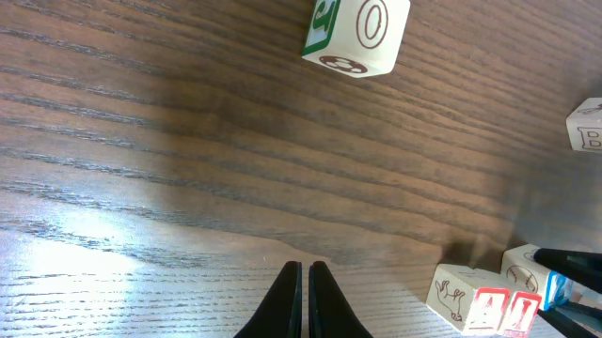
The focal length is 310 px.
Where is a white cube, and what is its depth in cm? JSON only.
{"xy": [584, 121], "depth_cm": 21.0}
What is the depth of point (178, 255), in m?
0.135
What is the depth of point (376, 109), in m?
0.160
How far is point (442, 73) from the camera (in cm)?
17.2
